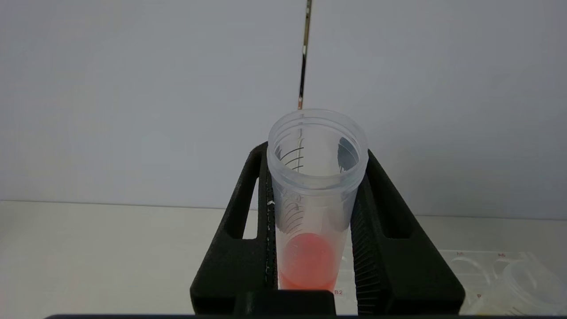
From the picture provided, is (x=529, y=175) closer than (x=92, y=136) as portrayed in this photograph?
No

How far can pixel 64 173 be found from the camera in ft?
1.077

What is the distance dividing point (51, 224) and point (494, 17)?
1.591 ft

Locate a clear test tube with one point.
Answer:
(310, 212)

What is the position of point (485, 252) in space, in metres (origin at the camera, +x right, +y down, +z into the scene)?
(0.231, 0.103, 0.332)

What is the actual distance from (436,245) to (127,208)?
0.377m

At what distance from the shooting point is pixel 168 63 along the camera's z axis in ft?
0.800

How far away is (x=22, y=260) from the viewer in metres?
0.300

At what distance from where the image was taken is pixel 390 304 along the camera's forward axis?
0.216 feet

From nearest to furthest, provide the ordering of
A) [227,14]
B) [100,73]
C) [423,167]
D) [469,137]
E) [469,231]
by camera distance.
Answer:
[227,14]
[100,73]
[469,137]
[423,167]
[469,231]

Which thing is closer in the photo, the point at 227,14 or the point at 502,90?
the point at 227,14

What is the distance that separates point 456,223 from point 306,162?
1.047 feet

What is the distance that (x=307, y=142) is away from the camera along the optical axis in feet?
0.407

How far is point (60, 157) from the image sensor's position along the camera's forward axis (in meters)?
0.313

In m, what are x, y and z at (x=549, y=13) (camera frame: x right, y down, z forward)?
(0.198, -0.113, 0.216)

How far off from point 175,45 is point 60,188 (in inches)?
9.80

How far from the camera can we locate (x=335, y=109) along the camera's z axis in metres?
0.270

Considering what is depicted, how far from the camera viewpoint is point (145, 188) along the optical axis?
344 millimetres
